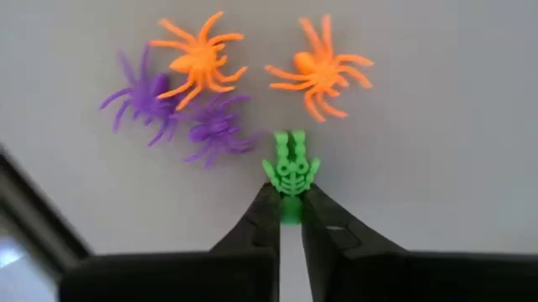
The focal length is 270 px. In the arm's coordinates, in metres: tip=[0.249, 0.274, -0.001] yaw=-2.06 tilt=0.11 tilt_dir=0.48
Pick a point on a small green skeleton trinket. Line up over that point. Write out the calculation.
Small green skeleton trinket: at (292, 170)
Where the gripper would land: (295, 188)
Offset right in the image ~ -0.002 m
Offset up in the image ~ 0.014 m
Image right, in the arm's axes = (cos(yaw), sin(yaw)) = (cos(-2.06), sin(-2.06)) = (-0.470, -0.883)
Image up, in the arm's axes = (-sin(yaw), cos(yaw)) = (0.883, -0.470)
Move = offset right * image right + offset up * image up = -0.002 * (-0.470, -0.883) + 0.014 * (0.883, -0.470) = (0.013, -0.005) m
Target = tip + move = (0.249, 0.274) + (0.013, -0.005) = (0.262, 0.269) m
Length of the move = sqrt(0.013**2 + (-0.005)**2) = 0.014 m
Already lined up (within 0.02 m)? 0.014 < 0.02, so yes
